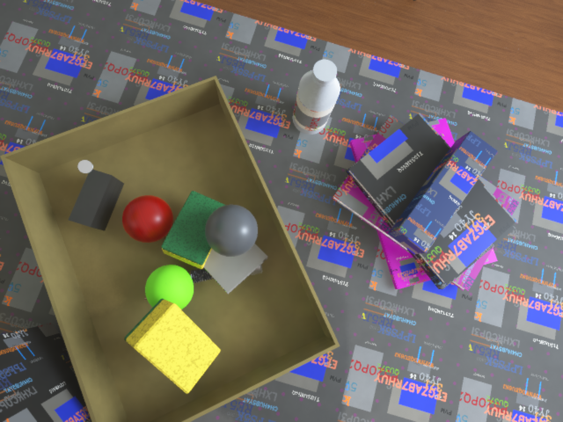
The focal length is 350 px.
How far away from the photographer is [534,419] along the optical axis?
0.51 meters

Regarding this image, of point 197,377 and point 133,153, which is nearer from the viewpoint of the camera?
point 197,377

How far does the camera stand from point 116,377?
47.9cm

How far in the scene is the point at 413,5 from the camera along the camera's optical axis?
58.35 inches

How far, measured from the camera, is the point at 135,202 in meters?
0.46

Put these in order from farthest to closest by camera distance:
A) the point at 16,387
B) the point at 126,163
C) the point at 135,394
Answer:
the point at 126,163
the point at 135,394
the point at 16,387

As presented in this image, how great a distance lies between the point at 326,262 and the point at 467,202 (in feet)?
0.73

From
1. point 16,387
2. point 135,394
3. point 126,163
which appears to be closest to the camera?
point 16,387

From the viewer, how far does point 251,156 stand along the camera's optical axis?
472mm

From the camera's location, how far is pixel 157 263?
1.671 feet

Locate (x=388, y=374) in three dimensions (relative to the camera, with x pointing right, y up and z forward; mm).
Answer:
(155, -238, 504)

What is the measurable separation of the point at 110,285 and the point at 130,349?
3.72 inches

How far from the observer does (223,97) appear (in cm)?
48.5

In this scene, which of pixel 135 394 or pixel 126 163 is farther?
pixel 126 163

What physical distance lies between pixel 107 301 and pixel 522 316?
61.7 cm

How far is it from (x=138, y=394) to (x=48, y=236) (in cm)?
24.7

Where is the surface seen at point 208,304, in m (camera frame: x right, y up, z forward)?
(-0.106, -0.136, 0.503)

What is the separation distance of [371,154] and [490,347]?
1.115 ft

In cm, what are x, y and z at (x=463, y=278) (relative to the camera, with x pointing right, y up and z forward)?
(26.7, -9.9, 51.1)

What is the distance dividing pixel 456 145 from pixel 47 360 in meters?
0.61

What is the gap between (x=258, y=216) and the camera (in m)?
0.53

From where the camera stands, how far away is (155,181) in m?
0.53
